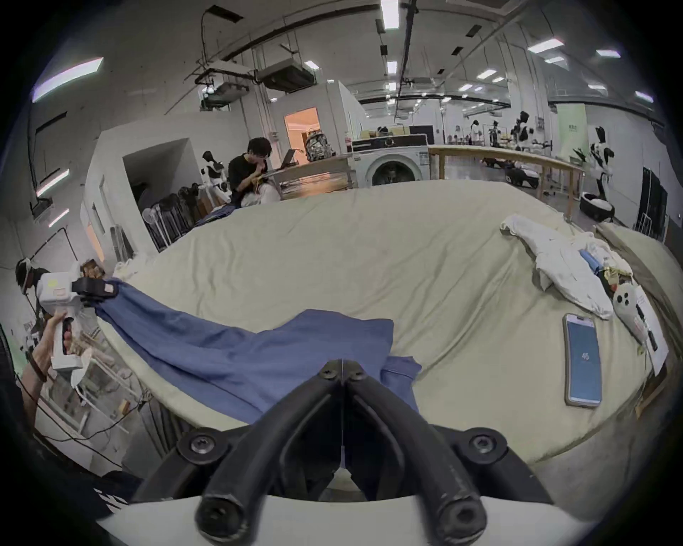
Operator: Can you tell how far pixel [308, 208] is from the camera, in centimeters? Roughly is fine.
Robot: Looks like 87 centimeters.
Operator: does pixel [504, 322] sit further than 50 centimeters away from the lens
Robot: no
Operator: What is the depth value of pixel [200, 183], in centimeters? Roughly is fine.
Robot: Close to 403 centimeters.
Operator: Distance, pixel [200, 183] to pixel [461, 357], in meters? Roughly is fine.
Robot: 5.88 meters or so.
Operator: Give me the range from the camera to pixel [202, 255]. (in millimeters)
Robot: I'd say 671 millimeters.
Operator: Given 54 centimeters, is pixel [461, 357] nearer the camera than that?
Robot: yes
